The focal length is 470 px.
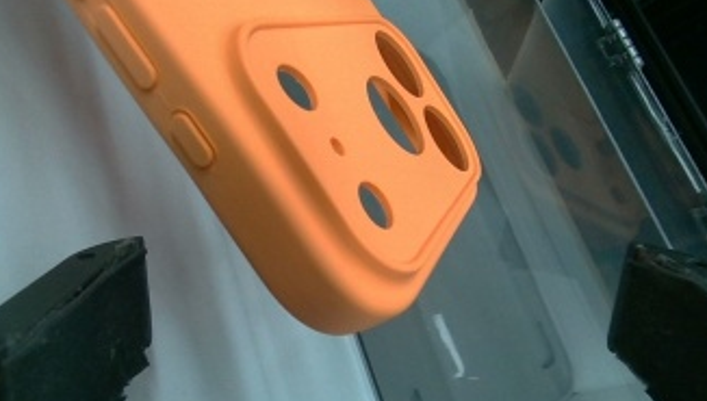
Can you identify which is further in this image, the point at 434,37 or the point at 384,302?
the point at 434,37

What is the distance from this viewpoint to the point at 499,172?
32.6 centimetres

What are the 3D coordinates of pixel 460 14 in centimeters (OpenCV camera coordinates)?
(6.6, -11.5, 29.9)

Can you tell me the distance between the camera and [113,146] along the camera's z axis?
134mm

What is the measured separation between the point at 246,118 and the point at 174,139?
0.011 metres

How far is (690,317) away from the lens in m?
0.075

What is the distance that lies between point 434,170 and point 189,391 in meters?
0.083

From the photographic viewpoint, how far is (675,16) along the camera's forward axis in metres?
1.375

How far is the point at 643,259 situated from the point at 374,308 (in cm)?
4.9

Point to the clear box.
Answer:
(547,226)

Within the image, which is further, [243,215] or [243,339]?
[243,339]

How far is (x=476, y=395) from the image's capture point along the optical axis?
20.0 cm

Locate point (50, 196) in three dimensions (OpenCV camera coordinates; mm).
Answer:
(-77, -1, 116)

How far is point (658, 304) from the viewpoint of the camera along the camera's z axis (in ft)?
0.264

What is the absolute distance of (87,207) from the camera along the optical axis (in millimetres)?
121

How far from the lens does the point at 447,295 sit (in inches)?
8.62

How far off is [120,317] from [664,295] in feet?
0.288

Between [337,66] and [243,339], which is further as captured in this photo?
[243,339]
